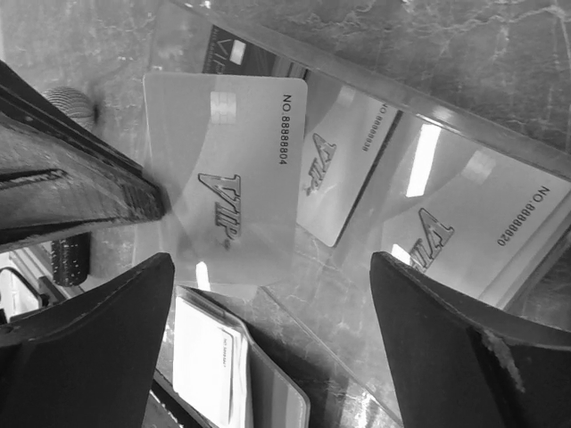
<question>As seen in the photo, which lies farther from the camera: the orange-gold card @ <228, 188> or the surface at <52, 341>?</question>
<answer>the orange-gold card @ <228, 188></answer>
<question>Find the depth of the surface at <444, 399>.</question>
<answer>around 85 mm</answer>
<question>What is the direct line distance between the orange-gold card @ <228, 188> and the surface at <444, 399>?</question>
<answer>around 94 mm</answer>
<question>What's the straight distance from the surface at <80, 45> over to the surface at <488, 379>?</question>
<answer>around 463 mm</answer>
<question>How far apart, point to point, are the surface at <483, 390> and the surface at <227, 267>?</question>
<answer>around 103 mm</answer>
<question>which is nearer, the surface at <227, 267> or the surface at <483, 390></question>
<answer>the surface at <483, 390></answer>
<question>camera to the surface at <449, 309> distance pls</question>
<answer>around 89 mm</answer>
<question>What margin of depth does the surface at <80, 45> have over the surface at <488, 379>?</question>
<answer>around 330 mm</answer>
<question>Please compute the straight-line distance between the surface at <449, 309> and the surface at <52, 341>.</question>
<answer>around 82 mm</answer>
